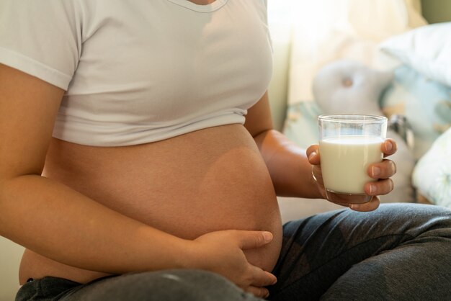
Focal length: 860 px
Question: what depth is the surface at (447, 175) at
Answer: 138.0 cm

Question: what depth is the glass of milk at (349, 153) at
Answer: 94.0 cm

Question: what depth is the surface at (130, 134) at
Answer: 94.9 cm

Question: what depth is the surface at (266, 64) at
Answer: 106.4 cm

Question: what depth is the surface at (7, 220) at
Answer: 86.9 cm

